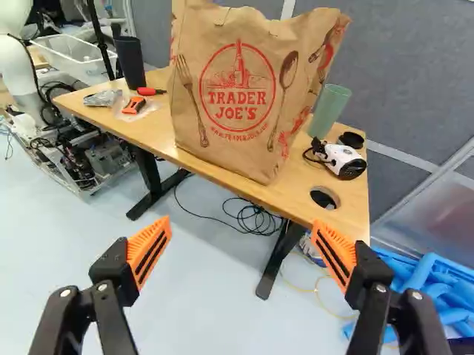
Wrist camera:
[request] Because of the green cup, which side of the frame is the safe lane, left or right? Return JSON.
[reply] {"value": "left"}
[request] From the point of view of a person staring straight into this camera, is the green cup toward their left or right? Return JSON.
[reply] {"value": "left"}
